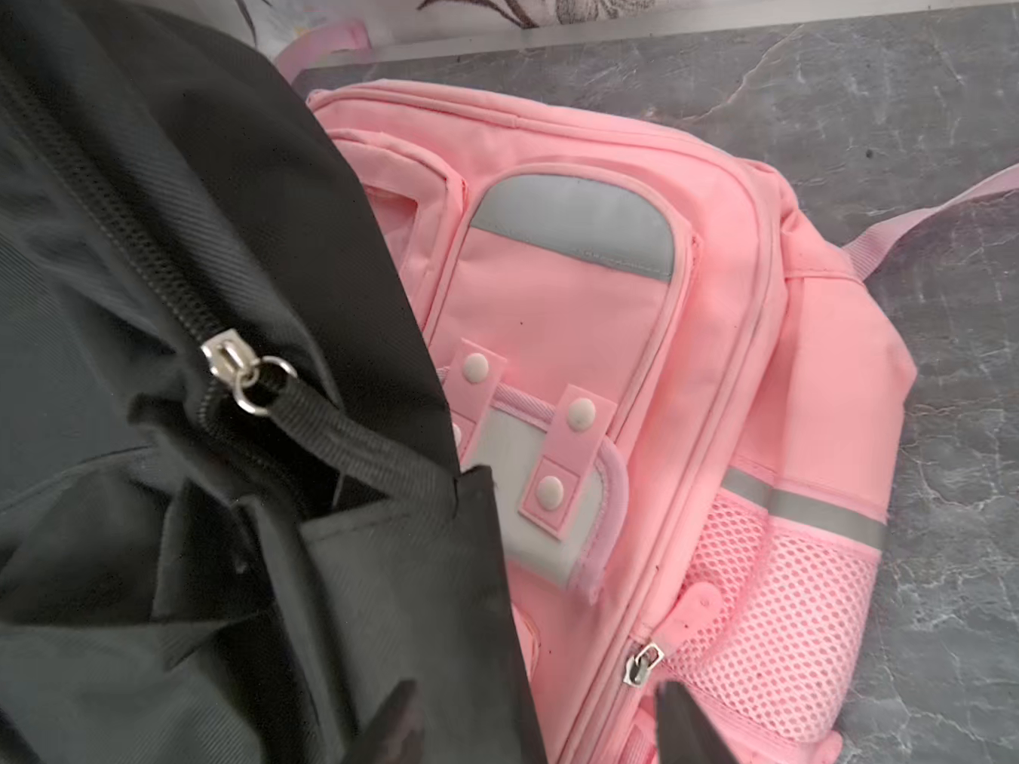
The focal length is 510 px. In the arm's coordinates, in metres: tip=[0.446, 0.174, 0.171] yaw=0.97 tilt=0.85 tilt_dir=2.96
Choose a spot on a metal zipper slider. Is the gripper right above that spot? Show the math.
Metal zipper slider: pixel (642, 659)
Going straight down, the gripper lands at: (653, 653)
Error right in the picture ≈ -0.005 m
Error up in the picture ≈ -0.002 m
Picture right, in the arm's axes = (cos(yaw), sin(yaw)) = (cos(0.97), sin(0.97)) = (0.565, 0.825)
Picture up, in the arm's axes = (-sin(yaw), cos(yaw)) = (-0.825, 0.565)
Move = error right * picture right + error up * picture up = -0.005 * (0.565, 0.825) + (-0.002) * (-0.825, 0.565) = (-0.001, -0.005) m
Goal = tip + move = (0.446, 0.174) + (-0.001, -0.005) = (0.445, 0.169) m
Distance to move = sqrt((-0.001)^2 + (-0.005)^2) = 0.005 m
Lined up (within 0.02 m)? 0.005 < 0.02, so yes
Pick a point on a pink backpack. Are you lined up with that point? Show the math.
Pink backpack: pixel (698, 374)
Going straight down, the gripper lands at: (653, 653)
Error right in the picture ≈ 0.025 m
Error up in the picture ≈ 0.093 m
Picture right, in the arm's axes = (cos(yaw), sin(yaw)) = (cos(0.97), sin(0.97)) = (0.565, 0.825)
Picture up, in the arm's axes = (-sin(yaw), cos(yaw)) = (-0.825, 0.565)
Move = error right * picture right + error up * picture up = 0.025 * (0.565, 0.825) + 0.093 * (-0.825, 0.565) = (-0.063, 0.073) m
Goal = tip + move = (0.446, 0.174) + (-0.063, 0.073) = (0.383, 0.247) m
Distance to move = sqrt((-0.063)^2 + 0.073^2) = 0.096 m
Lined up (within 0.02 m)? 0.096 >= 0.02, so no
